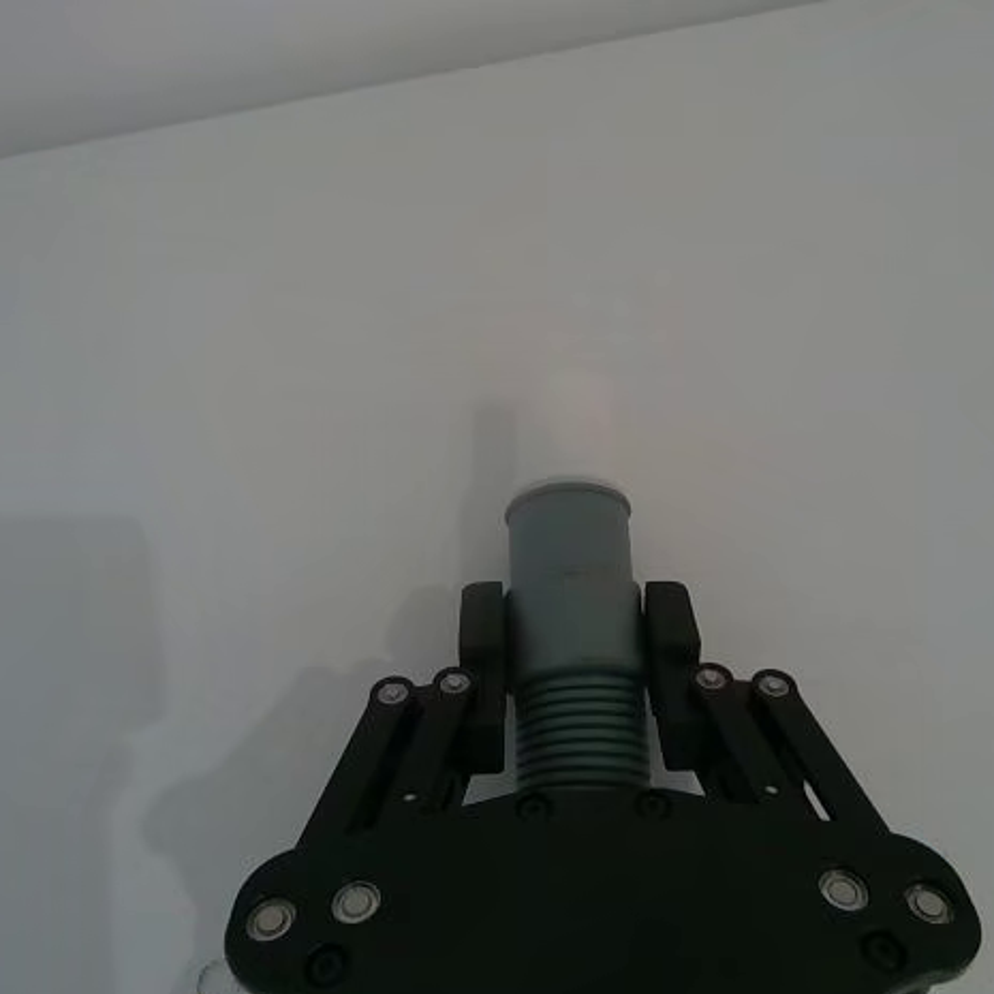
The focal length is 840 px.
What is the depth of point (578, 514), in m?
0.17
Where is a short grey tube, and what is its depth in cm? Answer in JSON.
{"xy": [573, 588], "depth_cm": 15.6}
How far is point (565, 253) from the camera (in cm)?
23.6
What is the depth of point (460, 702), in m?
0.14
